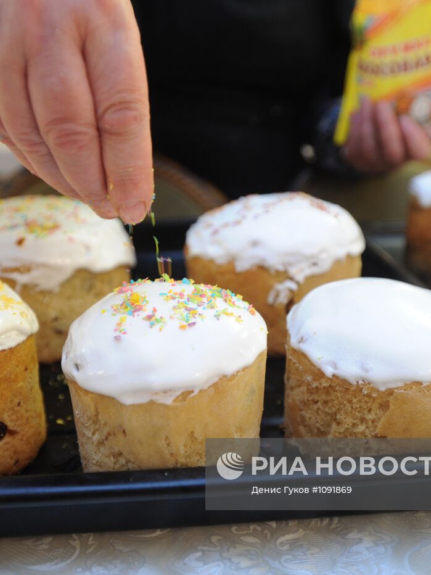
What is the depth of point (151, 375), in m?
0.39
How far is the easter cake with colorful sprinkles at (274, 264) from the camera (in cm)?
51.4
